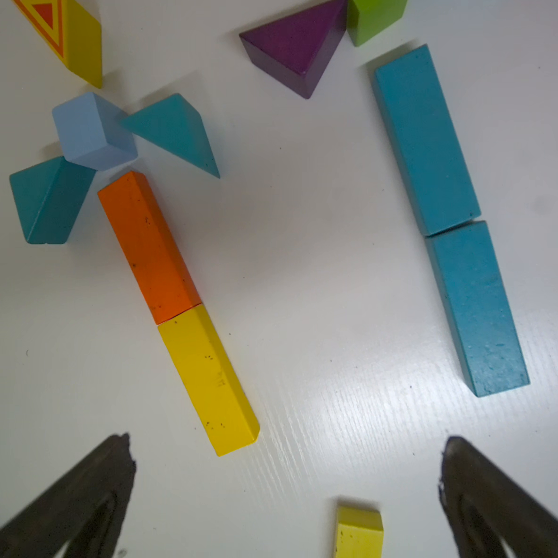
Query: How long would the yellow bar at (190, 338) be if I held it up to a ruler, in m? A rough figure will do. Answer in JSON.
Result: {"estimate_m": 0.09}
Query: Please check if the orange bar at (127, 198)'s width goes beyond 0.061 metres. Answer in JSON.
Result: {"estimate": false}
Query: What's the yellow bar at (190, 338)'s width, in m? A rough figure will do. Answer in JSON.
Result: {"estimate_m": 0.03}
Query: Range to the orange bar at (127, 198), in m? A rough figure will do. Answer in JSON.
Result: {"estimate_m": 0.20}
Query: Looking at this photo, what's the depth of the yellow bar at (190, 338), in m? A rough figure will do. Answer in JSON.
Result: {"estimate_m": 0.20}
